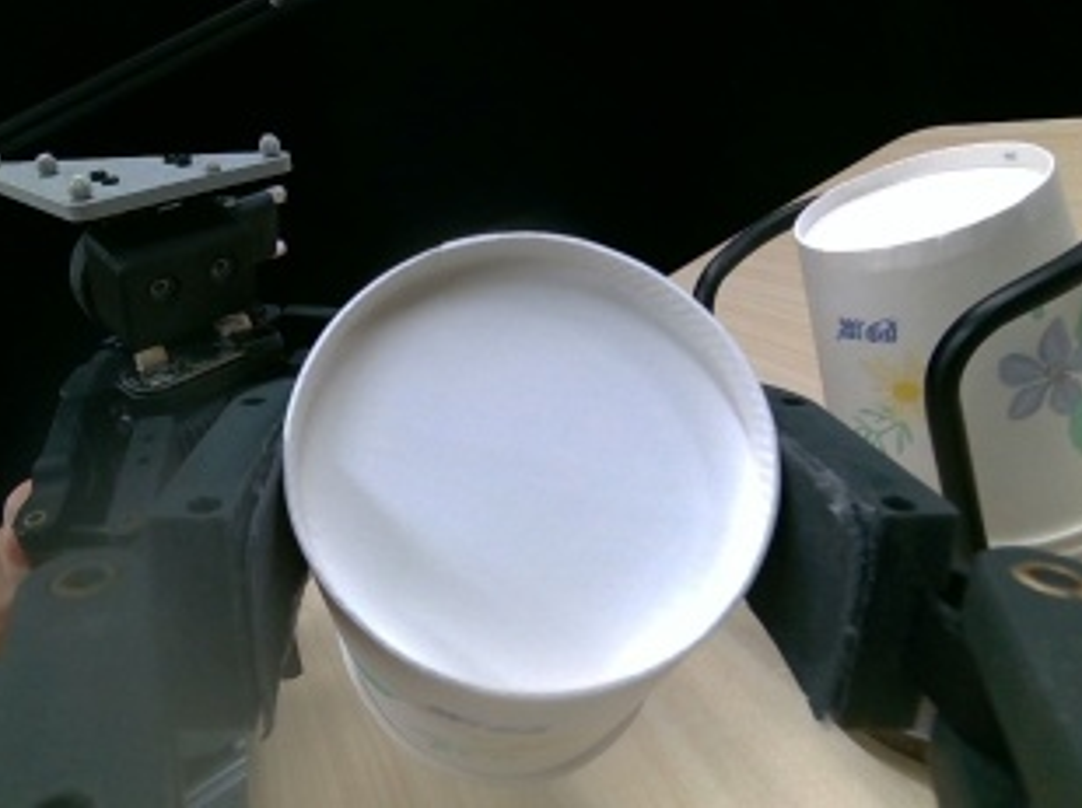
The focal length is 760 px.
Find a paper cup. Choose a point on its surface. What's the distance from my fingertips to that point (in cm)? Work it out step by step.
Where the fingertips would meet: at (506, 445), depth ≈ 11.2 cm
Paper cup: at (533, 445), depth ≈ 8.5 cm
Forward = object depth - fingertip depth = 8.5 - 11.2 = -2.7 cm
Right of the fingertips ≈ 0.1 cm
Down from the fingertips ≈ -0.2 cm
Total distance = sqrt(forward^2 + right^2 + down^2) = sqrt((-2.7)^2 + 0.1^2 + (-0.2)^2) = 2.7 cm
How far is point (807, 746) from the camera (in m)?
0.22
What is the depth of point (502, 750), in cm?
8.9
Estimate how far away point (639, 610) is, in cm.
7.8
